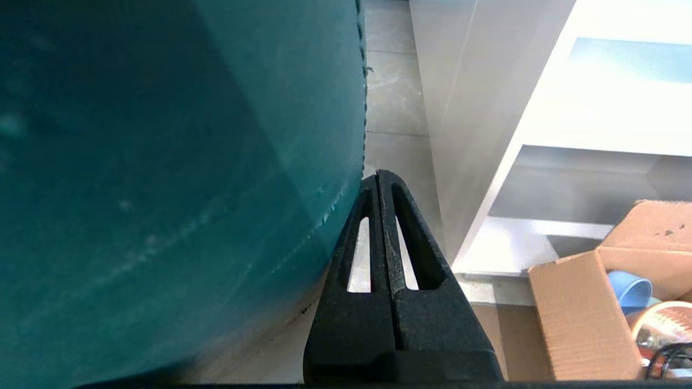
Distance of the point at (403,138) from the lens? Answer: 1.249 meters
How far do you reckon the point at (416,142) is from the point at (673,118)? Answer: 0.742 meters
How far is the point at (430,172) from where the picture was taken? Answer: 1.128 meters
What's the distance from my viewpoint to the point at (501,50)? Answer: 0.594 meters
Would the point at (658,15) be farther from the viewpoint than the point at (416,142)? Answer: nope
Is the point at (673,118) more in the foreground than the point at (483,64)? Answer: yep
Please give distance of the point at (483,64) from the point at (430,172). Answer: 0.480 meters
